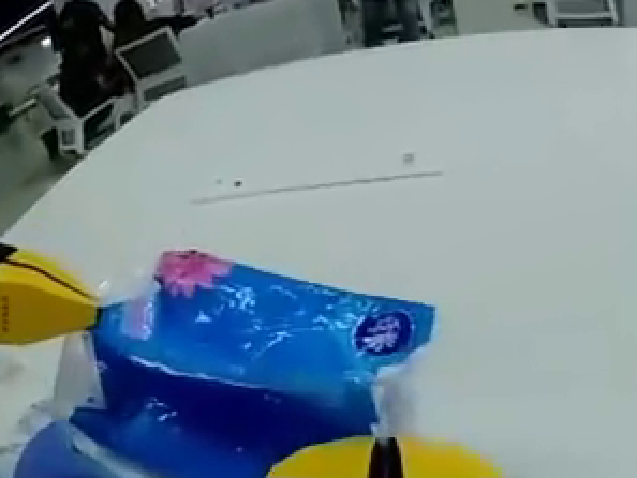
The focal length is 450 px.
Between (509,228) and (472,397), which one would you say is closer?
(472,397)

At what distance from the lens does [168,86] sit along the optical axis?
2.864 meters

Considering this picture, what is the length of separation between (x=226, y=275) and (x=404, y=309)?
0.078 metres

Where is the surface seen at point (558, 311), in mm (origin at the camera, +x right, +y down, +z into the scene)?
(146, 46, 247)

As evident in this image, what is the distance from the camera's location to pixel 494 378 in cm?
22.7

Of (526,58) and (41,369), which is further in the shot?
(526,58)

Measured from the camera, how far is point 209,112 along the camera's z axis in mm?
838

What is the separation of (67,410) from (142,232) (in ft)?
1.200

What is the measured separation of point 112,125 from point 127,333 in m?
3.062

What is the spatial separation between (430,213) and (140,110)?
305.6 centimetres

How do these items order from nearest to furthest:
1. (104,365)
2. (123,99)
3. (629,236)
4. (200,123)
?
1. (104,365)
2. (629,236)
3. (200,123)
4. (123,99)

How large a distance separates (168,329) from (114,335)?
22 millimetres

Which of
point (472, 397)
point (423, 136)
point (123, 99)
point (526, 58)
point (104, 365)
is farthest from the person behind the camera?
point (123, 99)

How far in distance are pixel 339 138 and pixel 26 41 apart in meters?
5.593

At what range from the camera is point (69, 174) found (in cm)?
82.0

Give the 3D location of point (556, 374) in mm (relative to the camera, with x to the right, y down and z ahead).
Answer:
(128, 75, 215)

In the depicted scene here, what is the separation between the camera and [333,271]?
345mm

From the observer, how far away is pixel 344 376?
14.4cm

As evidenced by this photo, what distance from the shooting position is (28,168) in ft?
13.794

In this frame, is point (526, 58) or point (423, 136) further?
point (526, 58)

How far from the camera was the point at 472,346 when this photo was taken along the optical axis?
250mm

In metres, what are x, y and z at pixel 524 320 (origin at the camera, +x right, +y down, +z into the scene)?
(0.124, 0.050, 0.251)

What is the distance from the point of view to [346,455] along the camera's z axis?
99 millimetres
